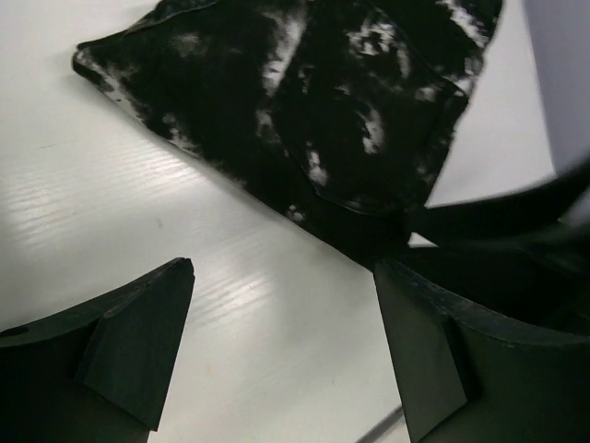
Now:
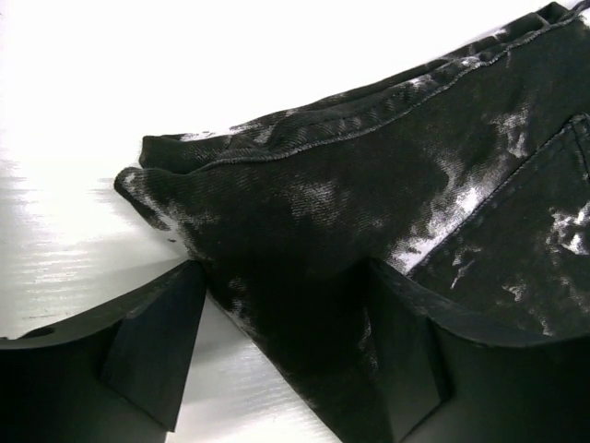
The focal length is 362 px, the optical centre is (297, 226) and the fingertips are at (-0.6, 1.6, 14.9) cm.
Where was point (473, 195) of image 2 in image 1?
[295, 28]
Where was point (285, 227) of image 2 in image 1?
[181, 66]
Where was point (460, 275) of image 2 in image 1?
[307, 84]
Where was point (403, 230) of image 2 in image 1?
[263, 57]
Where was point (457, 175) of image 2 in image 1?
[281, 17]
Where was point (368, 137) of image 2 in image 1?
[214, 6]
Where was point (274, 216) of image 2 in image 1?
[171, 60]
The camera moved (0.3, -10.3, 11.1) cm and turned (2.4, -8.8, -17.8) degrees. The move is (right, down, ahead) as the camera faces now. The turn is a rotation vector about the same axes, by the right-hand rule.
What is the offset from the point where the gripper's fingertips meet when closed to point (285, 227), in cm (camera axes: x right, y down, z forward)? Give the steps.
Match in image 1: (181, 66)
Lens distortion: small
Corrected for the turn = (181, 66) rotated by (-2.4, 8.8, 17.8) degrees = (290, 69)
Shift in y = 69 - 227 = -158 px
Pixels from centre = 69 - 226 = -157 px
Depth = (focal length * move down - pixels from centre * move ahead) / shift = (362 * (-10.3) - (-157) * 11.1) / (-158) = (-3728.6 - (-1742.7)) / (-158) = -1985.9 / (-158) = 12.6 cm
Right of the camera = (x - centre x) * depth / focal length = (285 - 297) * 12.6 / 362 = -0.4 cm
Down from the camera = (y - centre y) * depth / focal length = (227 - 226) * 12.6 / 362 = 0.0 cm
Offset = (right, down, depth) - fingertips = (-0.4, 0.0, 12.6) - (-0.6, 1.6, 14.9) = (0.2, -1.6, -2.3) cm
Between the fingers? no
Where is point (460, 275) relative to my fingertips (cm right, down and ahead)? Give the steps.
Match in image 1: (307, 84)
Lens distortion: small
Corrected for the turn = (307, 84) rotated by (-2.4, 8.8, 17.8) degrees = (403, 116)
Shift in y = 116 - 275 = -159 px
Pixels from centre = 116 - 226 = -110 px
Depth = (focal length * move down - pixels from centre * move ahead) / shift = (362 * (-10.3) - (-110) * 11.1) / (-159) = (-3728.6 - (-1221)) / (-159) = -2507.6 / (-159) = 15.8 cm
Right of the camera = (x - centre x) * depth / focal length = (460 - 297) * 15.8 / 362 = 7.1 cm
Down from the camera = (y - centre y) * depth / focal length = (275 - 226) * 15.8 / 362 = 2.1 cm
Offset = (right, down, depth) - fingertips = (7.1, 2.1, 15.8) - (-0.6, 1.6, 14.9) = (7.7, 0.5, 0.9) cm
Between the fingers? no
